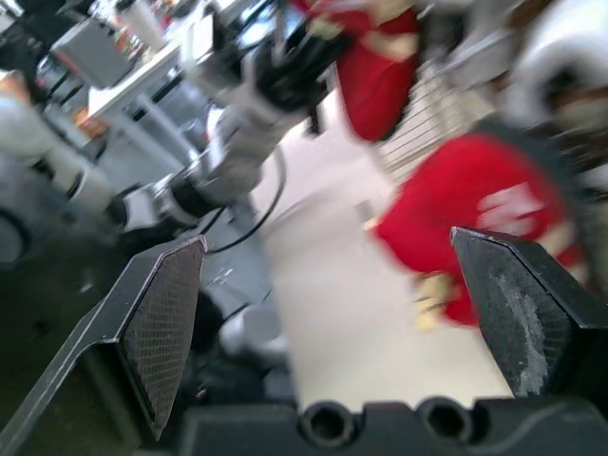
Compare the depth of point (361,69) and point (158,39); which is closer to the camera?
(a) point (158,39)
(b) point (361,69)
b
Could you figure out which of point (227,200) and point (591,136) is farther away?
(a) point (591,136)
(b) point (227,200)
b
Depth estimate for point (230,365), please.
(a) 0.49 meters
(b) 0.33 meters
a
How far away from the viewer does point (329,351) sit?
(a) 0.72 meters
(b) 0.15 meters
(c) 1.57 meters
(d) 0.33 meters
d
Distance of point (591,136) relative to point (176,257)?
(a) 0.14 meters
(b) 0.09 meters
a
Tell me the distance from the viewpoint to point (176,257).
(a) 0.19 meters
(b) 0.09 meters
b
